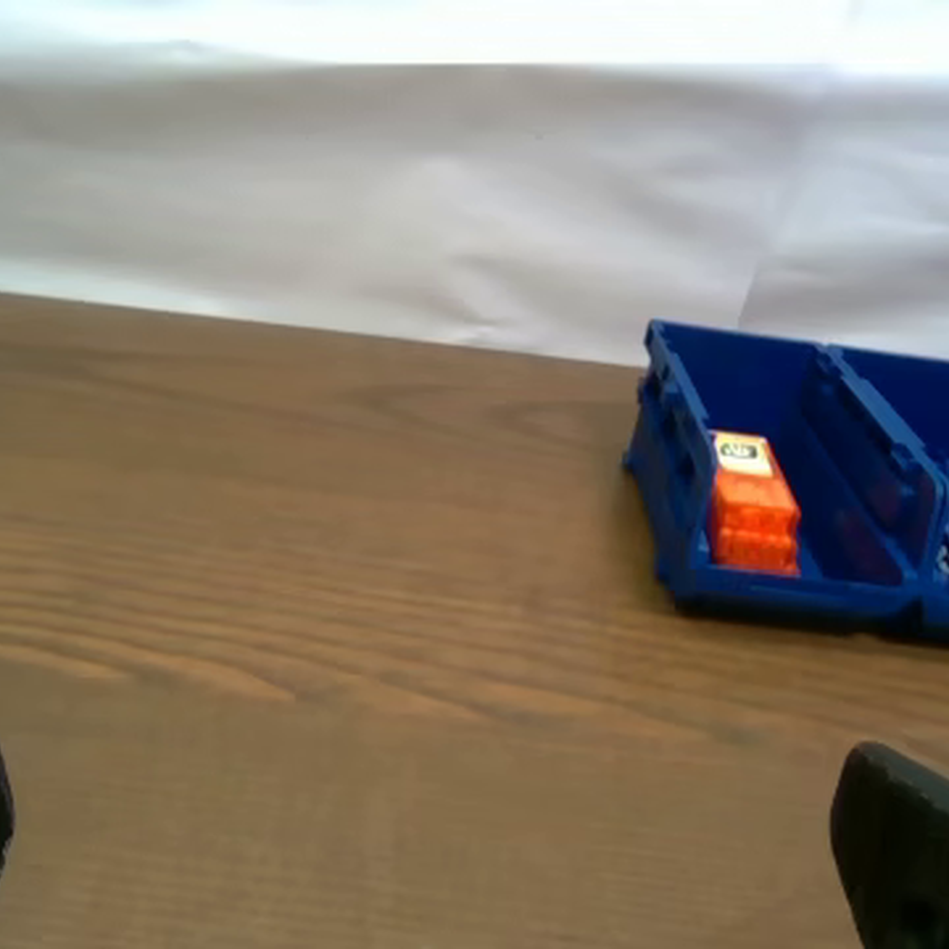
How close are the fingertips to the orange box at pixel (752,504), distance-wise?

33.9 cm

